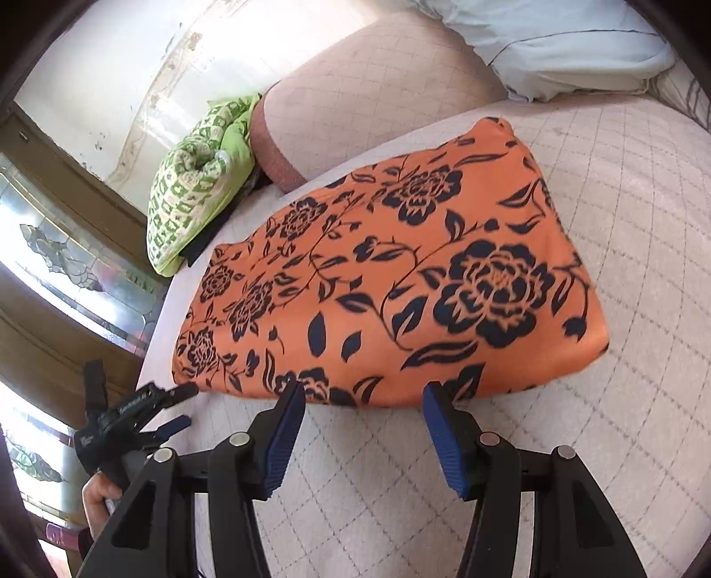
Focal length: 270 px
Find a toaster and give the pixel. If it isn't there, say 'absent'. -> absent
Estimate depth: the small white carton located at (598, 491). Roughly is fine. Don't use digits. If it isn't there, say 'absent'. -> absent
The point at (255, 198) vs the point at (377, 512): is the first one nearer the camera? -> no
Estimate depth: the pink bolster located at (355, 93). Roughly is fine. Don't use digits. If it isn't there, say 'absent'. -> thirty-six centimetres
